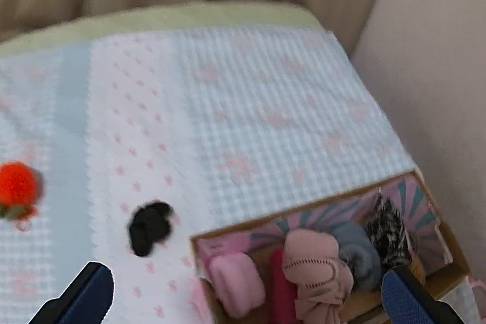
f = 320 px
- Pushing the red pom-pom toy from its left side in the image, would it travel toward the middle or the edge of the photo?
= the middle
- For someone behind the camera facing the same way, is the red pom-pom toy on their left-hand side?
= yes
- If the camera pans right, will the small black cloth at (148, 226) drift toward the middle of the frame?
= no
